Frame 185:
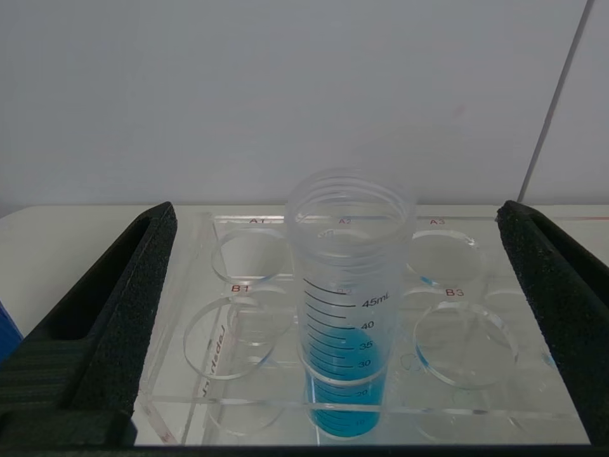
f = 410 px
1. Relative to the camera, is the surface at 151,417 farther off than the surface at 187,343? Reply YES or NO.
NO
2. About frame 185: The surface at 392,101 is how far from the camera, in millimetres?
236 millimetres
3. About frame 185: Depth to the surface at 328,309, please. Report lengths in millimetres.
100 millimetres
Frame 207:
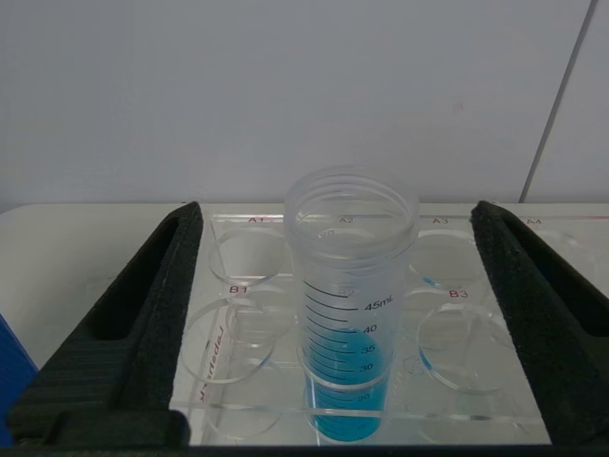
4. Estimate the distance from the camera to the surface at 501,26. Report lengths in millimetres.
201 millimetres
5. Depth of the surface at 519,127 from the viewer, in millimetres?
240 millimetres
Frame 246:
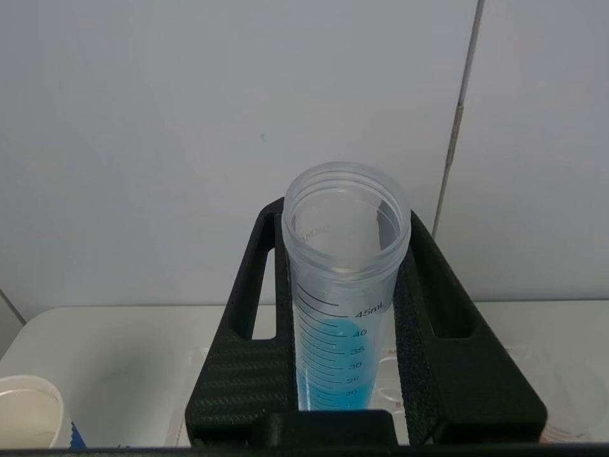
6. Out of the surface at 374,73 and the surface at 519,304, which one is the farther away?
The surface at 519,304
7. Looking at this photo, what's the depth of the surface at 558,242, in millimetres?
338 millimetres
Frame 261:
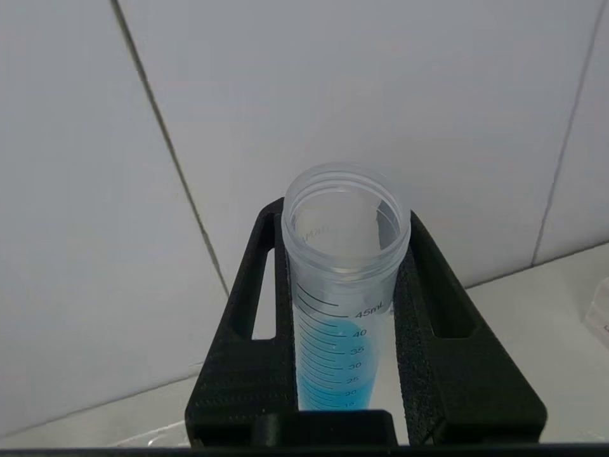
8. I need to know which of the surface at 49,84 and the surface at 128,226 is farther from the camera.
The surface at 128,226
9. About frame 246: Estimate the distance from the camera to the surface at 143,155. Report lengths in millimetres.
292 millimetres
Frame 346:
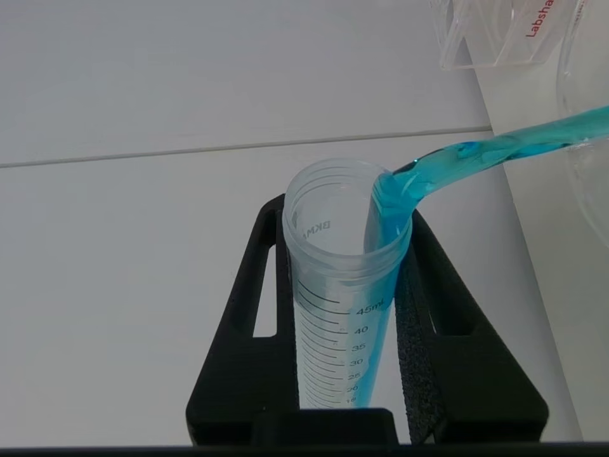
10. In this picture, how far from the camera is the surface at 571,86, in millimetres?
274 millimetres
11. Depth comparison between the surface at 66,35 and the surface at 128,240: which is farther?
The surface at 66,35
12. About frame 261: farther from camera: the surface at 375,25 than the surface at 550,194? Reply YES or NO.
NO
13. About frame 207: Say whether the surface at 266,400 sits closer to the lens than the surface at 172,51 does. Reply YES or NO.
YES
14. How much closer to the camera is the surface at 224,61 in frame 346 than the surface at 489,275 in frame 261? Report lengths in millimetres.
96 millimetres
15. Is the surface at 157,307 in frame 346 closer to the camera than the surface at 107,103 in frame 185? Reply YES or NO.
NO
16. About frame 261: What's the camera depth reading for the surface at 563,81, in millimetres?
375 millimetres
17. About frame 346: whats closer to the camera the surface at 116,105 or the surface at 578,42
The surface at 578,42
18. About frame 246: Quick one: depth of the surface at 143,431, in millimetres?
327 millimetres
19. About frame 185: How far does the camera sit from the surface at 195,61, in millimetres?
229 millimetres
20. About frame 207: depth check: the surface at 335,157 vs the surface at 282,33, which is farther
The surface at 335,157
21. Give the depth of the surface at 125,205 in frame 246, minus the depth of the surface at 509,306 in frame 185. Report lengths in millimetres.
112 millimetres
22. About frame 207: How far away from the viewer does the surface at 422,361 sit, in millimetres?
194 millimetres
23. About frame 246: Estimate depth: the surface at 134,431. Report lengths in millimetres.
327 millimetres
